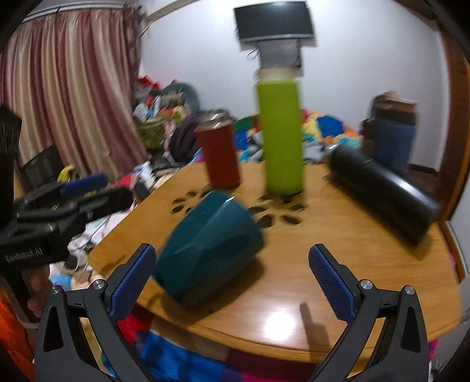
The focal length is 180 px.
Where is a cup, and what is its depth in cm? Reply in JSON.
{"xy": [208, 241], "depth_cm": 12.4}
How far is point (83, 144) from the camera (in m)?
1.283
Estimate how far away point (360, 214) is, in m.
0.196
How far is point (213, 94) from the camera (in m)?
1.817
